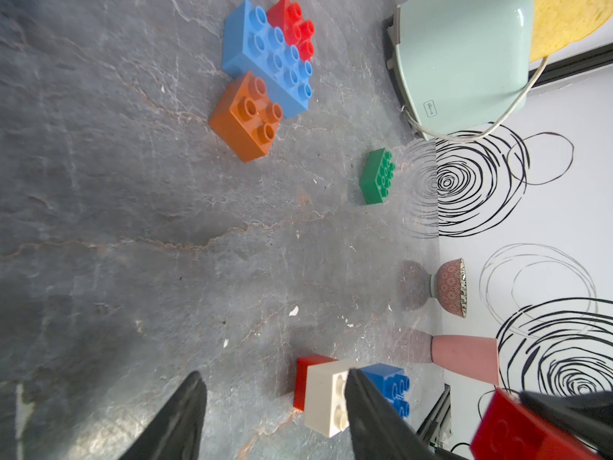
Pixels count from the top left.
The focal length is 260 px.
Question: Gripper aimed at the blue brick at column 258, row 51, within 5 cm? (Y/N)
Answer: N

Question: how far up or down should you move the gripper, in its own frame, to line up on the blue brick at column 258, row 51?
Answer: In the gripper's frame, the vertical correction needed to align with the blue brick at column 258, row 51 is 10.8 cm up.

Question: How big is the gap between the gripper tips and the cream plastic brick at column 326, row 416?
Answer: 8.2 cm in a straight line.

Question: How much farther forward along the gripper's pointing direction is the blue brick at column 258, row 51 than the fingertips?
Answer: Approximately 10.9 cm.

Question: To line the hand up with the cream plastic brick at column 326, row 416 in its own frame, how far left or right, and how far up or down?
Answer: The gripper should go 3.1 cm right and 7.0 cm down.

